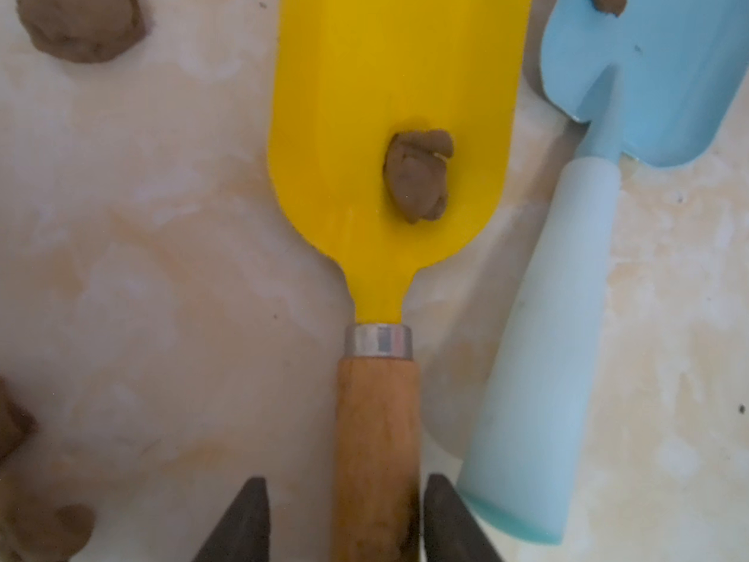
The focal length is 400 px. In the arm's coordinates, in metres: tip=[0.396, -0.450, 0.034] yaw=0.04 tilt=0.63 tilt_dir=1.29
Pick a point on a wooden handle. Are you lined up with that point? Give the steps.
Wooden handle: at (375, 412)
Spot straight below the gripper: (344, 498)
Gap right in the image ≈ 0.007 m
Gap up in the image ≈ 0.019 m
Image right, in the arm's axes = (cos(yaw), sin(yaw)) = (cos(0.04), sin(0.04)) = (0.999, 0.040)
Image up, in the arm's axes = (-sin(yaw), cos(yaw)) = (-0.040, 0.999)
Move = gap right * image right + gap up * image up = 0.007 * (0.999, 0.040) + 0.019 * (-0.040, 0.999) = (0.006, 0.019) m
New position = tip + move = (0.396, -0.450) + (0.006, 0.019) = (0.402, -0.431) m
Length of the move = sqrt(0.006^2 + 0.019^2) = 0.01992 m
Lined up (within 0.02 m)? 0.01992 < 0.02, so yes
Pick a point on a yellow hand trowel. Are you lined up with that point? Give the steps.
Yellow hand trowel: at (398, 74)
Spot straight below the gripper: (344, 498)
Gap right in the image ≈ 0.016 m
Gap up in the image ≈ 0.103 m
Image right, in the arm's axes = (cos(yaw), sin(yaw)) = (cos(0.04), sin(0.04)) = (0.999, 0.040)
Image up, in the arm's axes = (-sin(yaw), cos(yaw)) = (-0.040, 0.999)
Move = gap right * image right + gap up * image up = 0.016 * (0.999, 0.040) + 0.103 * (-0.040, 0.999) = (0.012, 0.104) m
New position = tip + move = (0.396, -0.450) + (0.012, 0.104) = (0.408, -0.346) m
Length of the move = sqrt(0.012^2 + 0.104^2) = 0.105 m
Lined up (within 0.02 m)? 0.105 >= 0.02, so no
